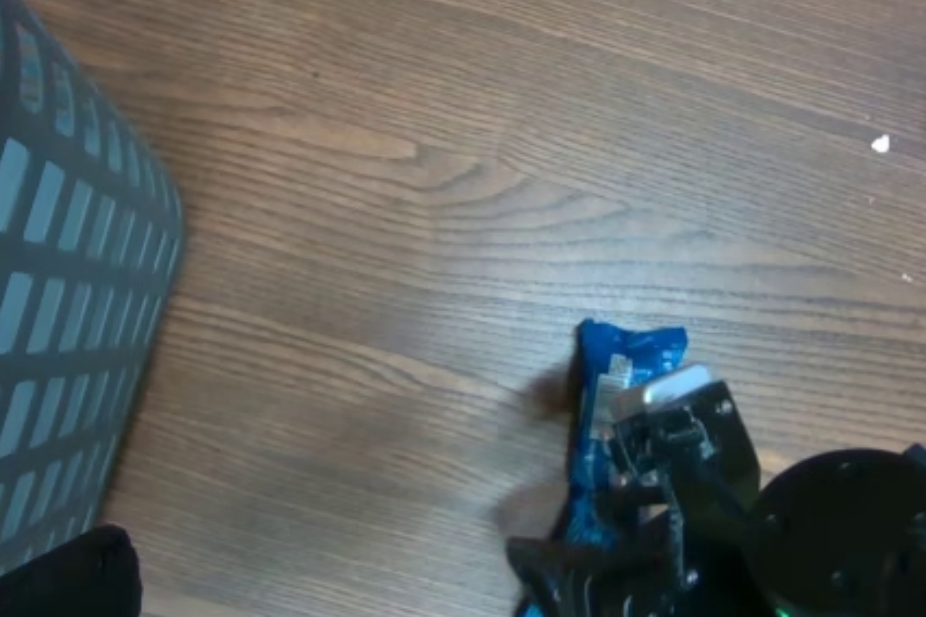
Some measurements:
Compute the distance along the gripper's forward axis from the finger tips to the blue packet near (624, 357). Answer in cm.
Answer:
The blue packet near (624, 357): 27.5 centimeters.
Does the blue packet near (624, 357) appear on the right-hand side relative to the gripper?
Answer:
yep
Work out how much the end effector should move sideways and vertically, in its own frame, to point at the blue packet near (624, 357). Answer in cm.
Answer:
You'd move 6.9 centimeters to the right and 12.0 centimeters down.
